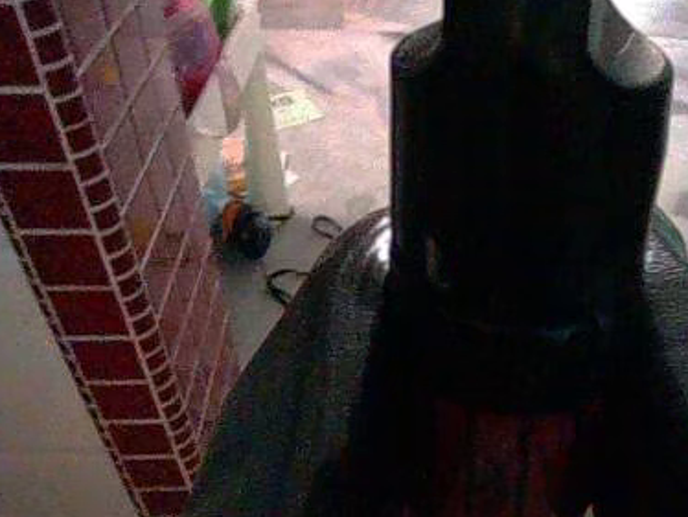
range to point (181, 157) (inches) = 24
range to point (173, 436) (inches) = 25
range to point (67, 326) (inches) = 22
